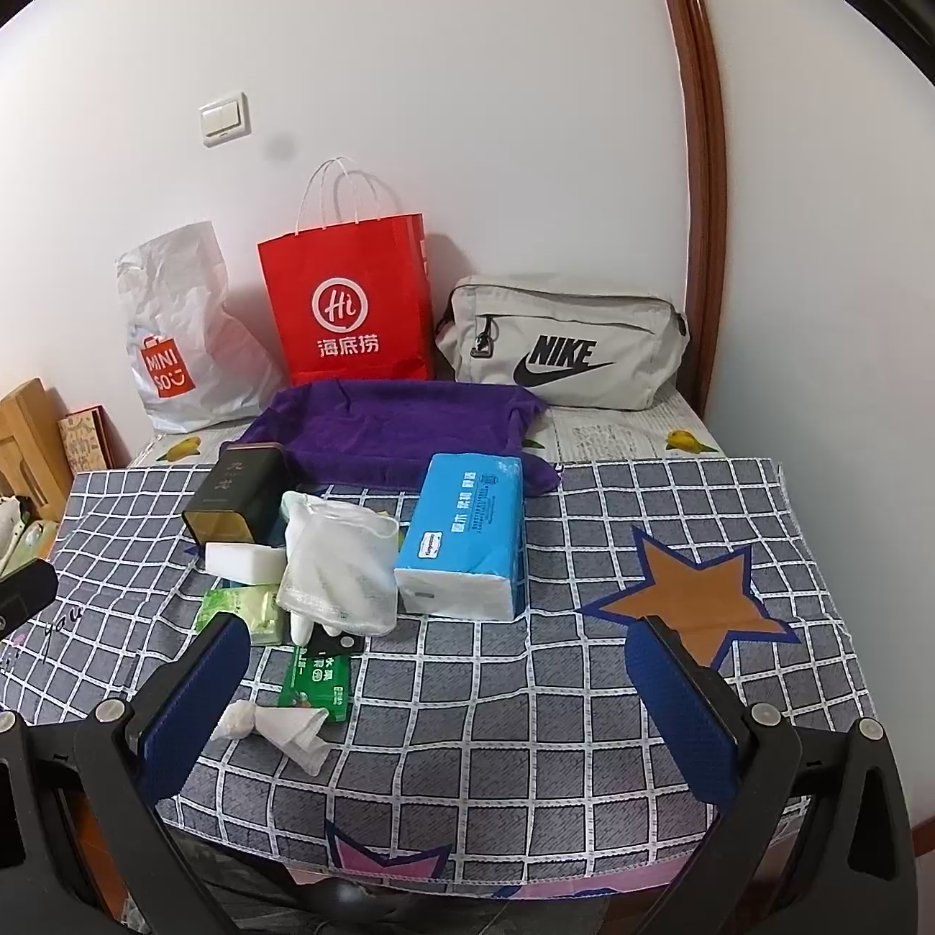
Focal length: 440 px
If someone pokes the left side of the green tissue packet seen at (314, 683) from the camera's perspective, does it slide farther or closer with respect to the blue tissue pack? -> closer
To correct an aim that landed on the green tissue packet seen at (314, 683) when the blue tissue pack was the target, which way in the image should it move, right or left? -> right
